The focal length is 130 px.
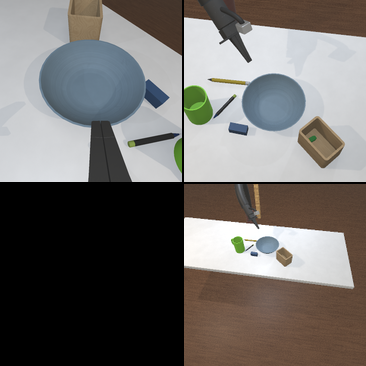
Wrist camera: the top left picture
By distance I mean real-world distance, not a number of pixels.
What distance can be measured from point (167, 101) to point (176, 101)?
0.022m

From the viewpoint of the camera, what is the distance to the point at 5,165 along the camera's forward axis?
18.8 cm

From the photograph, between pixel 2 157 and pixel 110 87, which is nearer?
pixel 2 157

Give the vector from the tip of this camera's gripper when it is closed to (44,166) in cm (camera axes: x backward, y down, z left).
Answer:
(-9.2, 9.0, 7.8)

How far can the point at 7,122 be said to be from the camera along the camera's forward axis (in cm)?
21.9

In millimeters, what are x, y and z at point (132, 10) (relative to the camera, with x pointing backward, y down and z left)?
(-1712, -1109, -567)

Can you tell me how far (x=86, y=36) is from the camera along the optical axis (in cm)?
29.5

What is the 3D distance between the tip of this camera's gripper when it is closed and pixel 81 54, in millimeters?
209

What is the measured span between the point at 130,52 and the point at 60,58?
0.619 ft

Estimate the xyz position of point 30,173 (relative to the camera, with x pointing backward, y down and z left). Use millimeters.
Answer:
(-186, 122, 90)

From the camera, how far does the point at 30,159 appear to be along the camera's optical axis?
194mm

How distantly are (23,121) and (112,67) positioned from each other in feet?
0.676

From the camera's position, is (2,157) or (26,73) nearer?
(2,157)

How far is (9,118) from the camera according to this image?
0.729 feet

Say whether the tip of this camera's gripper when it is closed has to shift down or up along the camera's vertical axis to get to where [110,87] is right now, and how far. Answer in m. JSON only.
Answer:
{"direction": "up", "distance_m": 0.033}

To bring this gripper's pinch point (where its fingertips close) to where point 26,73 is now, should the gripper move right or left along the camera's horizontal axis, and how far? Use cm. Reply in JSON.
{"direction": "left", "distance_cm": 14.7}

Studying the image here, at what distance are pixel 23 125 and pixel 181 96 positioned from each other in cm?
32.7

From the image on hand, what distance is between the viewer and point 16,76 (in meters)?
0.267

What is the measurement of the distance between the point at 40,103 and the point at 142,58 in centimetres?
26.8

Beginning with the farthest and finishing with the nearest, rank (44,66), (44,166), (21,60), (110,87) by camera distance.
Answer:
1. (21,60)
2. (110,87)
3. (44,66)
4. (44,166)

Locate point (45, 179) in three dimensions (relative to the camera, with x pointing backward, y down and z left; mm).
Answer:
(-183, 130, 67)

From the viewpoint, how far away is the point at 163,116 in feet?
0.818

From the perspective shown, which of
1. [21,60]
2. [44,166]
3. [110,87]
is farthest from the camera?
[21,60]

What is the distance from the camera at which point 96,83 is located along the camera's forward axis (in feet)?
0.888

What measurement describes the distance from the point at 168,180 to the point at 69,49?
0.948 feet

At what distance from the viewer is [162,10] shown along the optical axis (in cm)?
177.8
